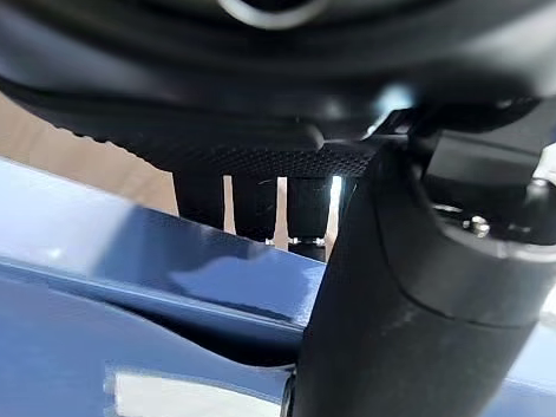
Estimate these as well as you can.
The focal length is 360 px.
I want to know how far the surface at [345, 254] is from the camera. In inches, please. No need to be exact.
3

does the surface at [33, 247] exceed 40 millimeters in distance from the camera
Yes

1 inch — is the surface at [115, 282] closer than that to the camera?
No

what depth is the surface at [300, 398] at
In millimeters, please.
80

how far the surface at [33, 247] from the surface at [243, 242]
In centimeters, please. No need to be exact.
5

